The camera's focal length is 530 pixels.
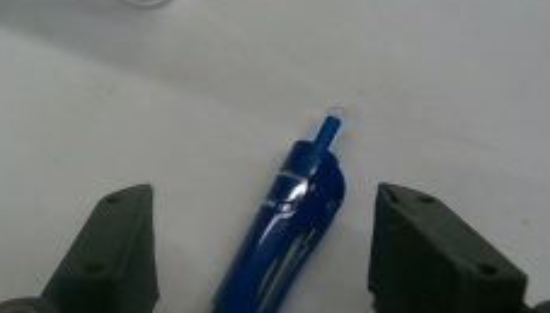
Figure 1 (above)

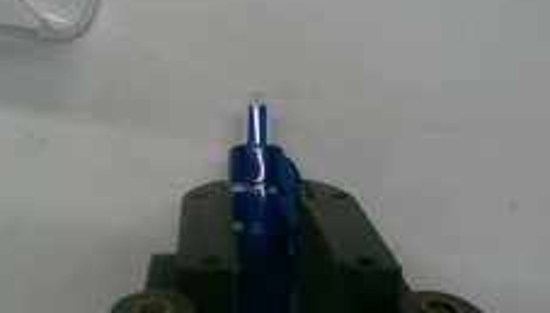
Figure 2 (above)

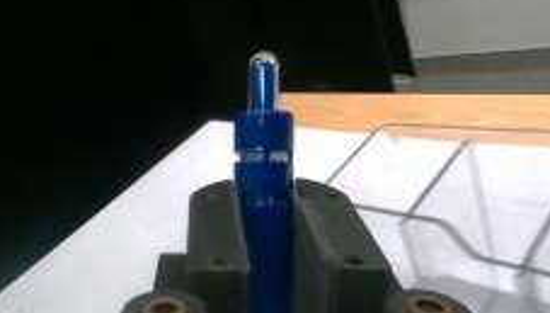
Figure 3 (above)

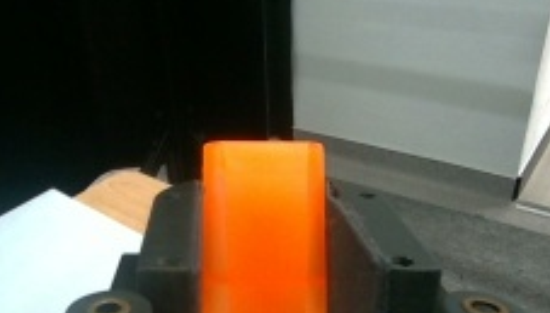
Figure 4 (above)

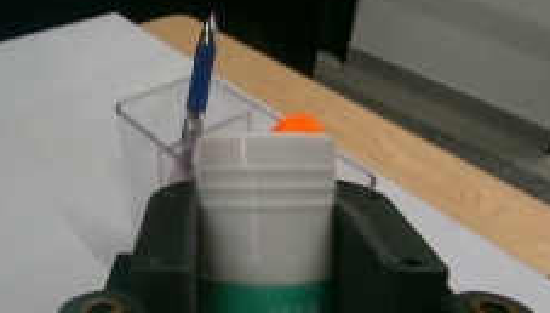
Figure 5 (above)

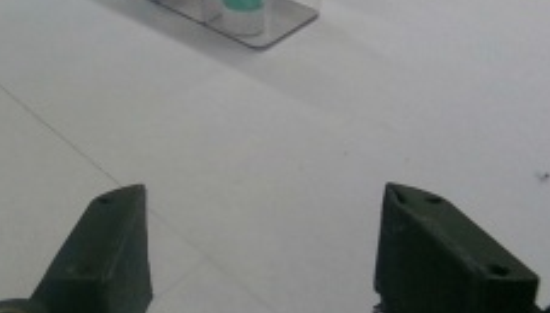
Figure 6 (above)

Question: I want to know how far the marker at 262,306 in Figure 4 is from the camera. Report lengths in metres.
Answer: 0.080

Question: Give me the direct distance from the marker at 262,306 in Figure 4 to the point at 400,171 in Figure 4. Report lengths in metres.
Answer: 1.771

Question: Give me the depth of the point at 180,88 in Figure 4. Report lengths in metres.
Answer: 1.436

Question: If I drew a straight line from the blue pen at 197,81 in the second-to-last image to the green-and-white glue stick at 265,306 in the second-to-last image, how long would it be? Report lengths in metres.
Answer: 0.222

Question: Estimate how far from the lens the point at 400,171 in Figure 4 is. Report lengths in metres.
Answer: 1.802

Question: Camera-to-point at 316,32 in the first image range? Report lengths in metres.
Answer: 0.143

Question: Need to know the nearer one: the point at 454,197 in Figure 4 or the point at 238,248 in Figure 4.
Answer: point at 238,248 in Figure 4

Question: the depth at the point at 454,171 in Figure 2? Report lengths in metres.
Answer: 0.120

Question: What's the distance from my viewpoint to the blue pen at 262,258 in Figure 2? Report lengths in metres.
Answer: 0.092

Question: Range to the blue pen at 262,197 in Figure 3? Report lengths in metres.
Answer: 0.098

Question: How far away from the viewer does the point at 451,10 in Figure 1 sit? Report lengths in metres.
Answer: 0.145

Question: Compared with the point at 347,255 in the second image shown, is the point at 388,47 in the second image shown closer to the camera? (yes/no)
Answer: no

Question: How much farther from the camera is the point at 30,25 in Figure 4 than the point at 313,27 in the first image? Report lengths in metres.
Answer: 1.047

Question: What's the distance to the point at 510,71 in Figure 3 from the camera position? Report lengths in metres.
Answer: 1.783

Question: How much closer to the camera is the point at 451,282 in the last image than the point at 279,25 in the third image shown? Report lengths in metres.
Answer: 1.430

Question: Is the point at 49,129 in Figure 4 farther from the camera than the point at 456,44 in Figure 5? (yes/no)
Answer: no

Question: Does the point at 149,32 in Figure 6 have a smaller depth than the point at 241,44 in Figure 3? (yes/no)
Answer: yes

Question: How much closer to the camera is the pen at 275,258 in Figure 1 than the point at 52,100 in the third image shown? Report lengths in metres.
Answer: 1.011

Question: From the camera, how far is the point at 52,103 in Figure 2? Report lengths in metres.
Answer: 0.124

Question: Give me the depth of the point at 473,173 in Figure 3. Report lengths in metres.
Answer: 0.250

